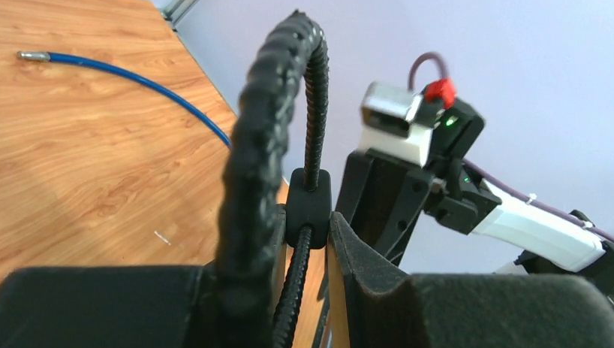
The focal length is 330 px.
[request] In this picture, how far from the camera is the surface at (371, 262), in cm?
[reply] Looks like 8.5 centimetres.
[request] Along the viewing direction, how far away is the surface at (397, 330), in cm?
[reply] About 3.4 centimetres from the camera.
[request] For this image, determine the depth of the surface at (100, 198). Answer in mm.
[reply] I'd say 373 millimetres.
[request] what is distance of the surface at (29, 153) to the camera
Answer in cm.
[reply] Maybe 33.6 centimetres.
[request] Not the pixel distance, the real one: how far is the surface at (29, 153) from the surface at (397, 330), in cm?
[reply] Looks like 42.6 centimetres.
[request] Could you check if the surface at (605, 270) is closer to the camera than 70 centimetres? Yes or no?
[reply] yes
